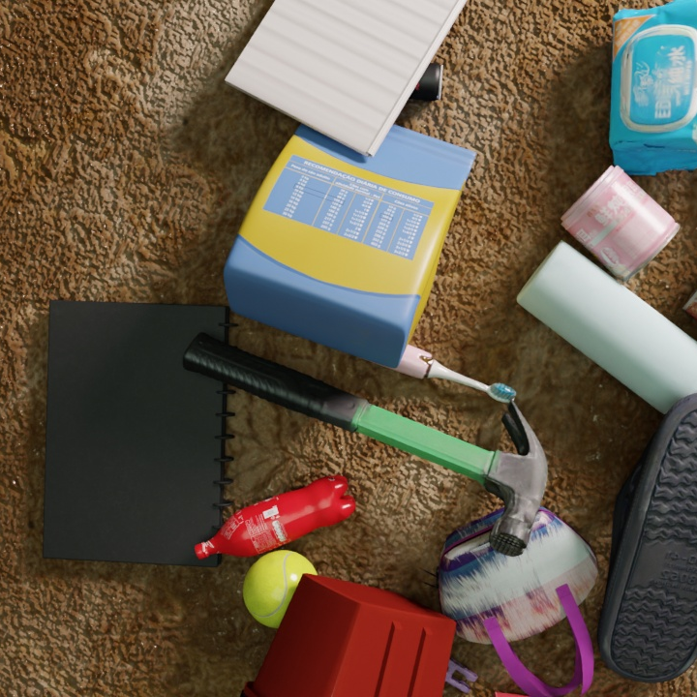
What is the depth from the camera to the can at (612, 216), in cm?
74.4
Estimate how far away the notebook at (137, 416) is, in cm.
79.2
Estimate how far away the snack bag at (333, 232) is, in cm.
74.6
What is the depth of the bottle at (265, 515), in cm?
76.9
